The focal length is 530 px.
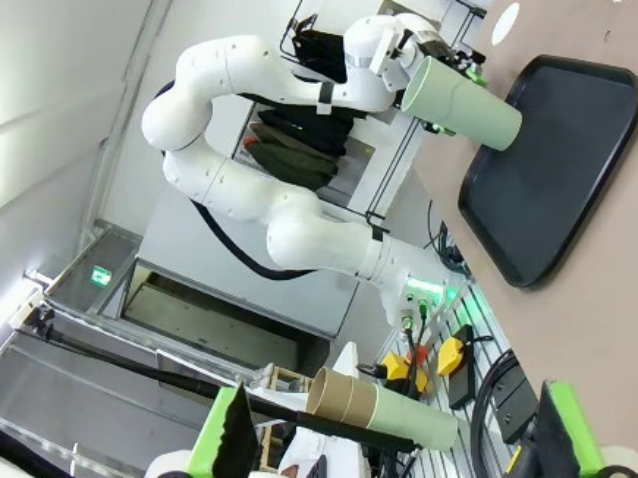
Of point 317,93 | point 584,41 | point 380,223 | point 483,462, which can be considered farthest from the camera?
point 380,223

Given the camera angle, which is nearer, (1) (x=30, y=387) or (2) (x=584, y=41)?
(2) (x=584, y=41)

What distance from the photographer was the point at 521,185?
63.2cm

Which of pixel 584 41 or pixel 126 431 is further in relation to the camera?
pixel 126 431

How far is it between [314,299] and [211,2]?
2.76 meters

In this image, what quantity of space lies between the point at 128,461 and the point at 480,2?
4.31 m

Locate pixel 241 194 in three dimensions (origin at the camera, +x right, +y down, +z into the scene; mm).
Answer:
(-149, -85, 1006)

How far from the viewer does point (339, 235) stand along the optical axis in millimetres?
1025

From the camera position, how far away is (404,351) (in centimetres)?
111.4

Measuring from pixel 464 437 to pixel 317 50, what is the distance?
11.898ft

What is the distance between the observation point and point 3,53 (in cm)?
230.1

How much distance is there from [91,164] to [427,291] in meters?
3.99

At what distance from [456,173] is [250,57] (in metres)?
0.43

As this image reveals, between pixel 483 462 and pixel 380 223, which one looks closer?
pixel 483 462

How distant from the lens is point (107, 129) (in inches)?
163.89

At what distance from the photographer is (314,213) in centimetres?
101.0

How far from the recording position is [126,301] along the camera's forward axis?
209.83 inches

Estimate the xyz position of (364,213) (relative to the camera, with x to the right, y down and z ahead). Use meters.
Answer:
(0.404, -0.230, 4.741)

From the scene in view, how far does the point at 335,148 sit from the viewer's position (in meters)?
4.19

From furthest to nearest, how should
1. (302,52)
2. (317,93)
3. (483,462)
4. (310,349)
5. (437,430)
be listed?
(310,349)
(302,52)
(317,93)
(437,430)
(483,462)

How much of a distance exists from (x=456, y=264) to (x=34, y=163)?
10.016ft

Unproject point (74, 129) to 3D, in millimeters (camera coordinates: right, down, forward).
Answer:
(-1796, -787, 3541)

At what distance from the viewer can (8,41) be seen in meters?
2.29
